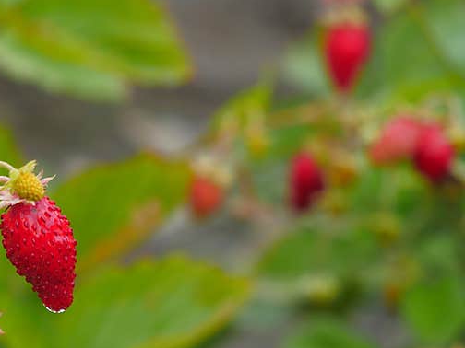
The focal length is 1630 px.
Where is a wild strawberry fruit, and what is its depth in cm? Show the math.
Position in the image: (37, 237)
Endpoints: (15, 170), (63, 310)
Apparent span = sqrt((63 - 15)^2 + (310 - 170)^2) = 148 px
Real span ≈ 1.9 cm
Distance = focal length * real span / apparent span = 1630 * 1.9 / 148 = 20.9 cm
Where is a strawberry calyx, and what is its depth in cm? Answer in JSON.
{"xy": [21, 187], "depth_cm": 20.7}
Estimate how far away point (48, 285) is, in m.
0.212
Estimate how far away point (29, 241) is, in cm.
20.8
